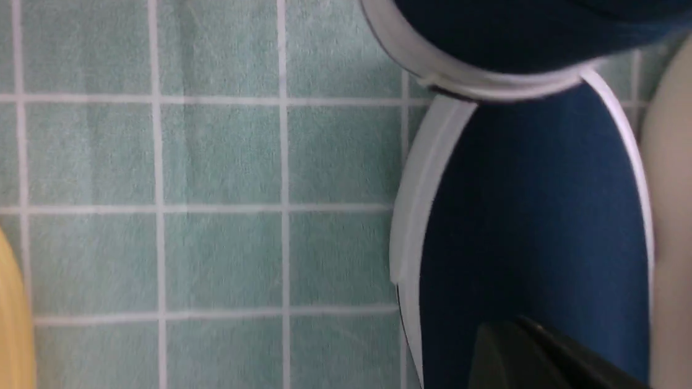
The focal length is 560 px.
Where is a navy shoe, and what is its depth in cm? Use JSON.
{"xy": [522, 240], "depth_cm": 18.4}
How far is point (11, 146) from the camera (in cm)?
20.4
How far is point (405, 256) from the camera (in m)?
0.21
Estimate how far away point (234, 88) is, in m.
0.21
